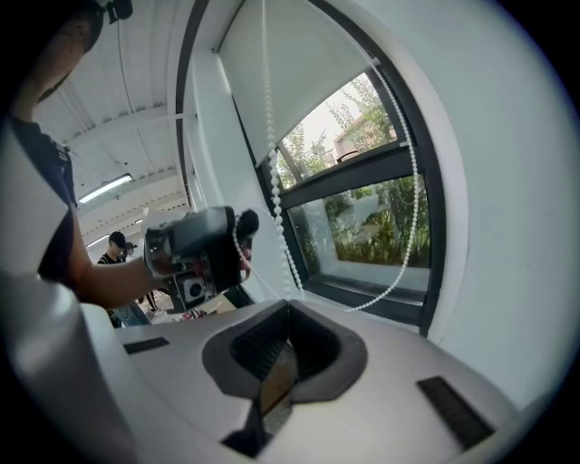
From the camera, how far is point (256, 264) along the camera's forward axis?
76.1 cm

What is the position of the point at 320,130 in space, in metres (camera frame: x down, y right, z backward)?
(-0.518, 0.145, -0.589)

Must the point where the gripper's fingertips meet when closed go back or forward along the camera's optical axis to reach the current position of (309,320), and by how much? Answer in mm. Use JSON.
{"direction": "back", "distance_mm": 26}

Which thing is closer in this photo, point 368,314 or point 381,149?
point 381,149

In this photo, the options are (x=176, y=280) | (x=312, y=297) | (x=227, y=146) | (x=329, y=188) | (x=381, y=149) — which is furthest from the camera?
(x=312, y=297)

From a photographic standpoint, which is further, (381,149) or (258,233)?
(258,233)

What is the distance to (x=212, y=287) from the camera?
0.17 metres

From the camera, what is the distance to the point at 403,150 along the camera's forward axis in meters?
0.27

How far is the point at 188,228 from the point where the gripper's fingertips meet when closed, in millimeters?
102

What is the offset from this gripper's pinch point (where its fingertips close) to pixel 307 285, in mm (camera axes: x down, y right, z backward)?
(315, 119, -808)

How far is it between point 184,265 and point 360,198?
67.8 centimetres

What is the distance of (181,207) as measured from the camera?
15.304 feet

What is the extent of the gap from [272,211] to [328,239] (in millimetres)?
393

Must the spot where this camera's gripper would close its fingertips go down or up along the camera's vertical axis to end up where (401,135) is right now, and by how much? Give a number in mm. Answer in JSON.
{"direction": "up", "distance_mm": 309}

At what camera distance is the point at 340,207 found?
69.7cm

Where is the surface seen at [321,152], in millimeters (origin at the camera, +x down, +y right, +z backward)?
(-426, 157, -652)

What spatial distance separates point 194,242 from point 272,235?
71.5 centimetres

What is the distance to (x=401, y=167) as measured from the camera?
11.72 inches

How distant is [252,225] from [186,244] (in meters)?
0.07

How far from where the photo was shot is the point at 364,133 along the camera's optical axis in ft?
1.50

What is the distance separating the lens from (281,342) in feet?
0.30

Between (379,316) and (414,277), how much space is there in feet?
0.82

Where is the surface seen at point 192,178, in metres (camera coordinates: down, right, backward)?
(-1.283, -2.336, -2.687)

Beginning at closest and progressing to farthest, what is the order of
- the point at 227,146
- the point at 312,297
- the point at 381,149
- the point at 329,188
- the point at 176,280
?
the point at 176,280
the point at 381,149
the point at 329,188
the point at 227,146
the point at 312,297

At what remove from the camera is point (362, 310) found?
0.57 m

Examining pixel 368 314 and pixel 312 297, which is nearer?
pixel 368 314

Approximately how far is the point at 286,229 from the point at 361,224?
17.65 inches
